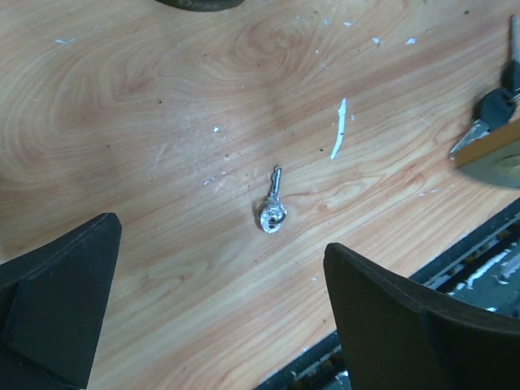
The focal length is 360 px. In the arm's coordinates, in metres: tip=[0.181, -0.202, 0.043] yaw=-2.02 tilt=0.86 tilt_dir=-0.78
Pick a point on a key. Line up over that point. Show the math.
Key: pixel (273, 211)
Going straight down, the gripper lands at: (196, 235)
Error right in the picture ~ 0.042 m
Error up in the picture ~ 0.012 m
Picture right, in the arm's axes = (cos(yaw), sin(yaw)) = (cos(-2.02), sin(-2.02)) = (-0.434, -0.901)
Picture up, in the arm's axes = (-sin(yaw), cos(yaw)) = (0.901, -0.434)
Move = error right * picture right + error up * picture up = 0.042 * (-0.434, -0.901) + 0.012 * (0.901, -0.434) = (-0.007, -0.043) m
New position = tip + move = (0.181, -0.202) + (-0.007, -0.043) = (0.174, -0.245) m
Distance to move = sqrt((-0.007)**2 + (-0.043)**2) = 0.044 m
Lined up before the move (within 0.02 m)? 0.044 >= 0.02, so no
